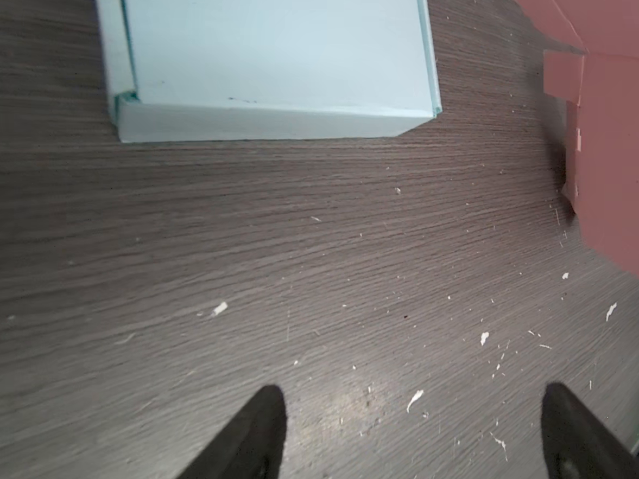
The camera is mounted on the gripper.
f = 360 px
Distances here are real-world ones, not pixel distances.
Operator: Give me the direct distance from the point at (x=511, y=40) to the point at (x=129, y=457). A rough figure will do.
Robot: 375 millimeters
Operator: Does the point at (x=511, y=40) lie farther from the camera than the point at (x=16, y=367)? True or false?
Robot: True
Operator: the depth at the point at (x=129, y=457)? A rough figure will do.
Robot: 176 millimeters
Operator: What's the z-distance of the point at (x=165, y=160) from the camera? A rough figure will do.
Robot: 179 millimeters
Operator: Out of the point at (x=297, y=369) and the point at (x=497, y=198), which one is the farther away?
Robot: The point at (x=497, y=198)
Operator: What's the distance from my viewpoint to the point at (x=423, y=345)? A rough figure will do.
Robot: 243 millimeters
